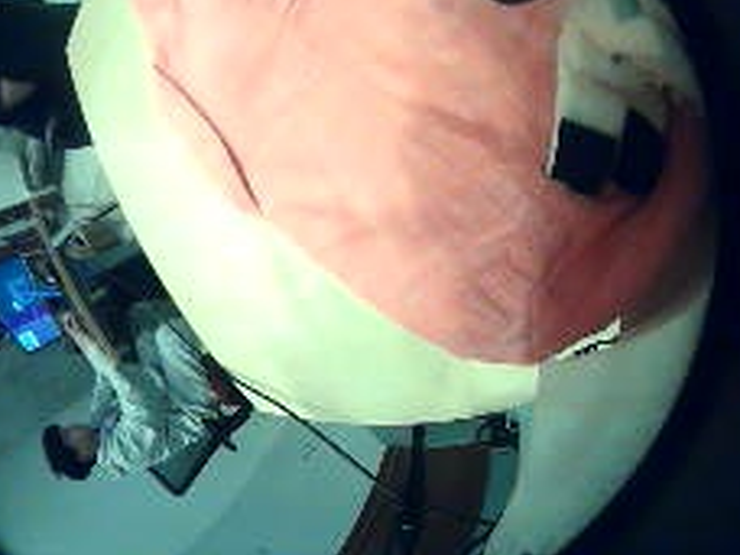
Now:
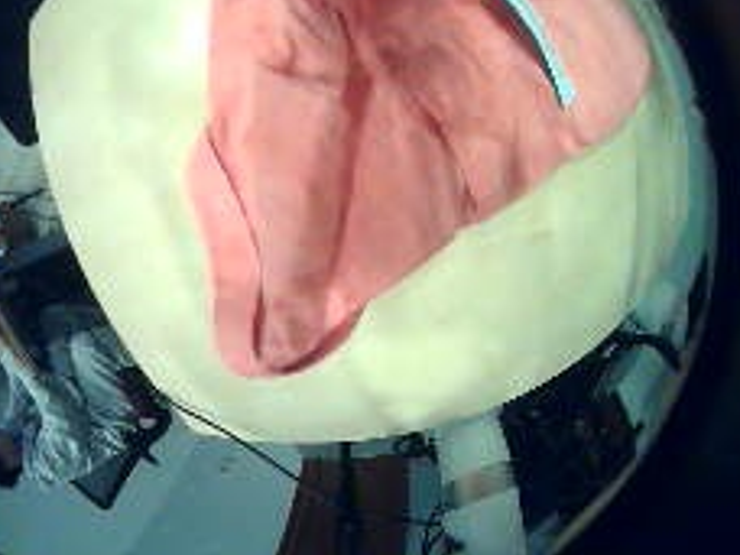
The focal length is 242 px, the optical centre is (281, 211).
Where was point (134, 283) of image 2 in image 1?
[184, 250]
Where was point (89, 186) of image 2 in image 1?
[136, 167]
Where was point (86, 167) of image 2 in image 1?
[131, 150]
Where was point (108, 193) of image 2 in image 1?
[151, 167]
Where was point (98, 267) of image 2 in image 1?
[155, 242]
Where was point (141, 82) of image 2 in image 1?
[158, 60]
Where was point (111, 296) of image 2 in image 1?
[168, 269]
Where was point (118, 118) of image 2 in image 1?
[147, 97]
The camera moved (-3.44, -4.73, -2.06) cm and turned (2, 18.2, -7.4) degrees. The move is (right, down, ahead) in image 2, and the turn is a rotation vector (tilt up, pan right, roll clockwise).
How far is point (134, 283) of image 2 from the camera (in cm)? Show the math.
Same point in image 1: (184, 250)
Lens distortion: too large to triangulate
Estimated depth ≈ 24.3 cm
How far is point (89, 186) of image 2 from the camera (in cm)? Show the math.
Same point in image 1: (136, 167)
Lens distortion: too large to triangulate
Estimated depth ≈ 22.8 cm
